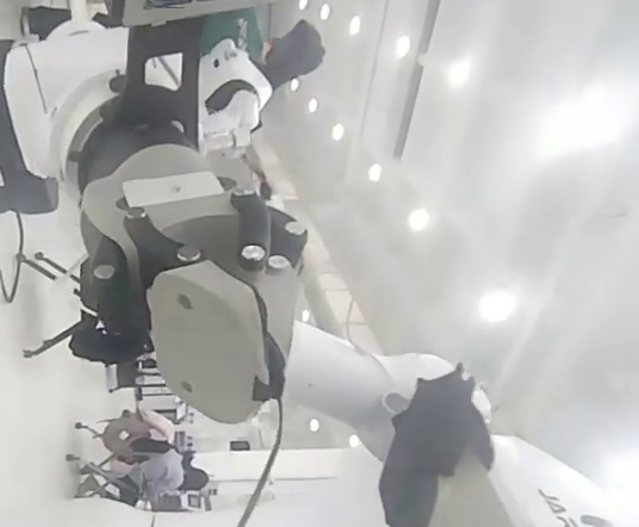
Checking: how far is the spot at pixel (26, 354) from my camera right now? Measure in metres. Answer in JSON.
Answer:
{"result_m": 2.673}
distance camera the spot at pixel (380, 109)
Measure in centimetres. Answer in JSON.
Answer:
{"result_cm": 665.5}
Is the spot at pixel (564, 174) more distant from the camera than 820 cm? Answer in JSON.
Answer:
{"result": false}
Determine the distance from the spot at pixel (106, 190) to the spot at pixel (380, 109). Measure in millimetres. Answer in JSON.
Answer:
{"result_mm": 6656}
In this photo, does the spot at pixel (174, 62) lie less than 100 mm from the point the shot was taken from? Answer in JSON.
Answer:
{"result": false}
